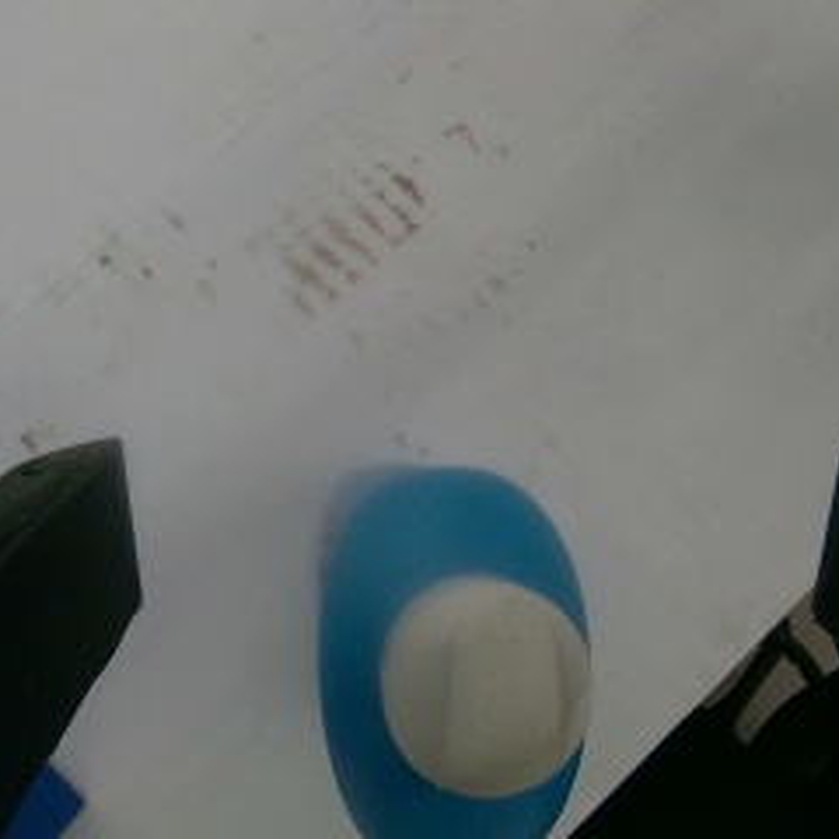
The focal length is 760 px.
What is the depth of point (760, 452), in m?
0.324
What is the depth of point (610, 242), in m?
0.323
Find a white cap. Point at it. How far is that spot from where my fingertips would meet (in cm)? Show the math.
Where the fingertips would meet: at (463, 470), depth ~ 11.4 cm
White cap: at (487, 679), depth ~ 10.7 cm
Forward = object depth - fingertip depth = 10.7 - 11.4 = -0.7 cm
Right of the fingertips ~ 0.3 cm
Down from the fingertips ~ 2.9 cm
Straight-line distance = sqrt(forward**2 + right**2 + down**2) = sqrt((-0.7)**2 + 0.3**2 + 2.9**2) = 3.0 cm
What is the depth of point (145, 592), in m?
0.292
